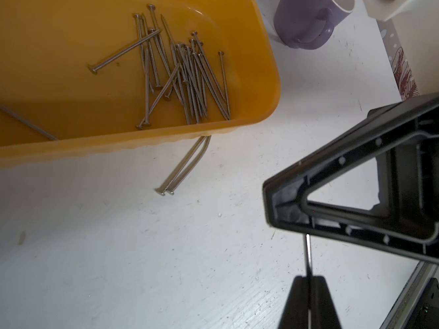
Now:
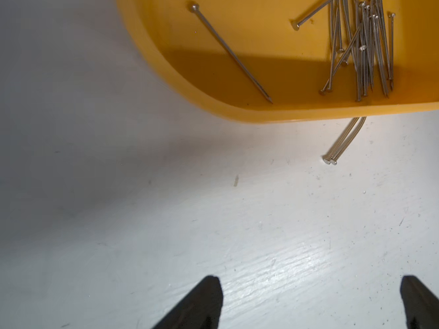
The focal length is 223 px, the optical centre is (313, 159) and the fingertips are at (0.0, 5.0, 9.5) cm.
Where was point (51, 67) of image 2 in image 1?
out of view
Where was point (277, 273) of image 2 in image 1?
out of view
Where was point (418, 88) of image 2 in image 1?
[253, 106]
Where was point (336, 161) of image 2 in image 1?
[174, 190]
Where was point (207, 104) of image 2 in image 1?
out of view
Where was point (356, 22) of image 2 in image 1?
[175, 61]
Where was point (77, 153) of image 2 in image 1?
out of view
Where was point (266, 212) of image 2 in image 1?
[75, 265]
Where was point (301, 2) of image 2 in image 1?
[102, 49]
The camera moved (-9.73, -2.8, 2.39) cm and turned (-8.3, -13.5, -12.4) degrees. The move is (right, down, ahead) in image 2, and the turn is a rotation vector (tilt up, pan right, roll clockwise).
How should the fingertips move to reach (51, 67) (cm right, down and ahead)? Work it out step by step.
In image 1: out of view, so can't triangulate
Depth ≈ 11.5 cm
Right of the camera ≈ -13.6 cm
Down from the camera ≈ -4.5 cm
Offset = (right, down, depth) - fingertips = (-13.6, -4.5, 11.5) - (0.0, 5.0, 9.5) = (-13.6, -9.5, 2.0) cm
Is that point where the fingertips would close? no
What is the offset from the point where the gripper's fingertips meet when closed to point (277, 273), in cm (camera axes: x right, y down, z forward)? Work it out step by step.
In image 1: out of view, so can't triangulate
Depth ≈ 18.0 cm
Right of the camera ≈ -2.9 cm
Down from the camera ≈ 8.6 cm
Offset = (right, down, depth) - fingertips = (-2.9, 8.6, 18.0) - (0.0, 5.0, 9.5) = (-2.9, 3.6, 8.5) cm
Is that point where the fingertips would close? no
